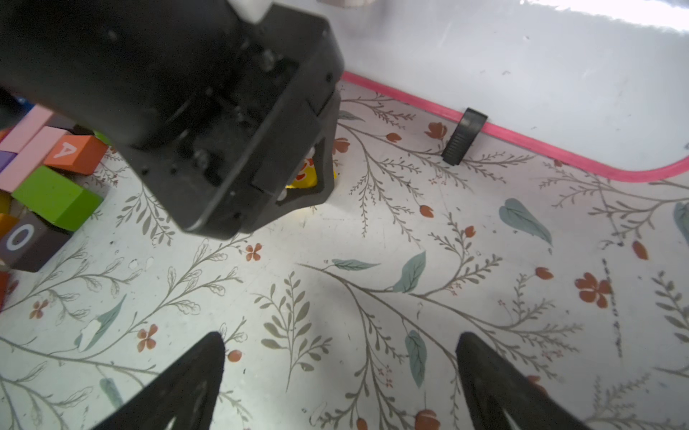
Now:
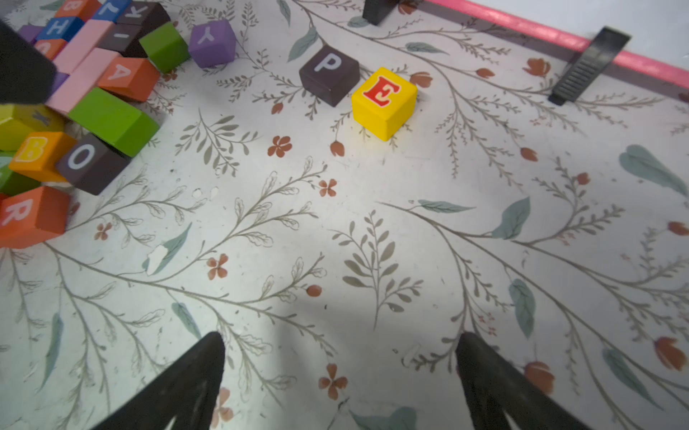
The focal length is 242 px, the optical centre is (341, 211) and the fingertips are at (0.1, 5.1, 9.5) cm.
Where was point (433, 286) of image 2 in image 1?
[340, 343]
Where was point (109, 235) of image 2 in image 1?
[44, 313]
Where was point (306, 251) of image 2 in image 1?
[230, 316]
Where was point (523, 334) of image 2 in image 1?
[415, 383]
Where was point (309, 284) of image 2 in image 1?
[230, 350]
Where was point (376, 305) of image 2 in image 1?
[290, 366]
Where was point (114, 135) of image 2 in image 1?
[55, 214]
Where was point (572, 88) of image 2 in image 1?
[456, 152]
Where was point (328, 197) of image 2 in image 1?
[253, 262]
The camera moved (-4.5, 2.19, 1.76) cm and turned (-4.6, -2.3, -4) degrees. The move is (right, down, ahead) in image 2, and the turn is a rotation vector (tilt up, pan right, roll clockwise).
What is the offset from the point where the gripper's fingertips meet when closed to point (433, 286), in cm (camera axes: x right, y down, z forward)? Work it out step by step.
In image 1: (340, 343)
Lens distortion: small
With the camera's turn undone = (340, 343) rotated by (4.6, 2.3, 4) degrees = (341, 319)
Shift in x = 341 - 433 = -92 px
Pixels from centre = 341 - 341 = 0 px
Depth = (focal length · move right - pixels from centre · move ahead) / shift = (242 · (-4.5) - 0 · 1.76) / (-92) = (-1089 - 0) / (-92) = -1089 / (-92) = 11.8 cm
Right of the camera ≈ 4.5 cm
Down from the camera ≈ 3.4 cm
From the fingertips = (right, down, depth) - fingertips = (4.5, 3.4, 11.8) - (0.1, 5.1, 9.5) = (4.4, -1.7, 2.3) cm
Would closing now pinch that exact spot? no
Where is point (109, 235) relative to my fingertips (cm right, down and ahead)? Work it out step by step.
In image 1: (44, 313)
Lens distortion: small
With the camera's turn undone = (44, 313) rotated by (4.6, 2.3, 4) degrees = (69, 268)
Shift in x = 69 - 109 = -40 px
Pixels from centre = 69 - 341 = -272 px
Depth = (focal length · move right - pixels from centre · move ahead) / shift = (242 · (-4.5) - (-272) · 1.76) / (-40) = (-1089 - (-478.72)) / (-40) = -610.28 / (-40) = 15.3 cm
Right of the camera = (x - centre x) · depth / focal length = (109 - 341) · 15.3 / 242 = -14.7 cm
Down from the camera = (y - centre y) · depth / focal length = (235 - 211) · 15.3 / 242 = 1.5 cm
From the fingertips = (right, down, depth) - fingertips = (-14.7, 1.5, 15.3) - (0.1, 5.1, 9.5) = (-14.8, -3.6, 5.8) cm
Would closing now pinch that exact spot? no
